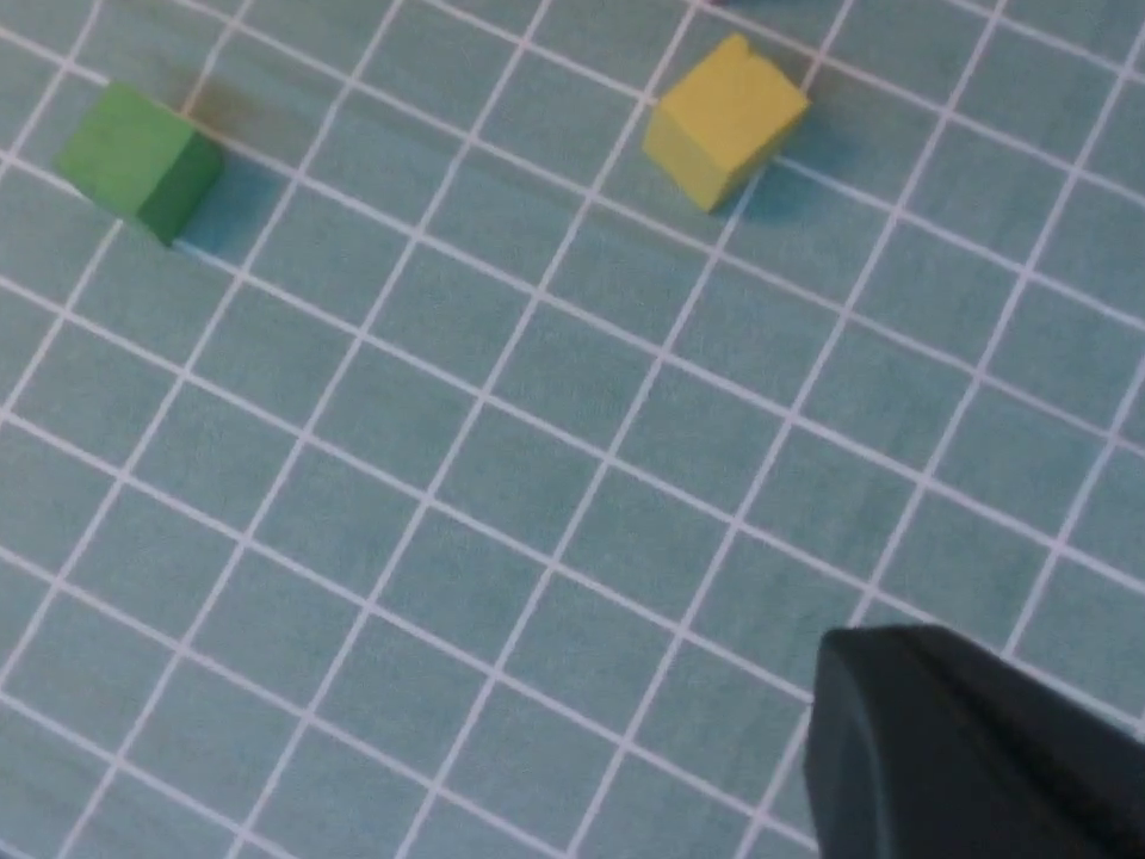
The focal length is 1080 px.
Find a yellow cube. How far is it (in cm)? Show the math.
Location: (730, 111)
Edges: (682, 80), (763, 161)
Span in the image = √((763 - 682)² + (161 - 80)²) = 115 px
True span ≈ 3.8 cm
Depth = focal length · true span / span in the image = 1080 · 3.8 / 115 = 35.7 cm
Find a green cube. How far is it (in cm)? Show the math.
Location: (136, 159)
Edges: (109, 209), (172, 112)
Span in the image = √((172 - 109)² + (209 - 112)²) = 116 px
True span ≈ 3.9 cm
Depth = focal length · true span / span in the image = 1080 · 3.9 / 116 = 36.3 cm
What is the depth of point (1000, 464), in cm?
36.4
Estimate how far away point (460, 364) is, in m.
0.38
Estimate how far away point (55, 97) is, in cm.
40.6
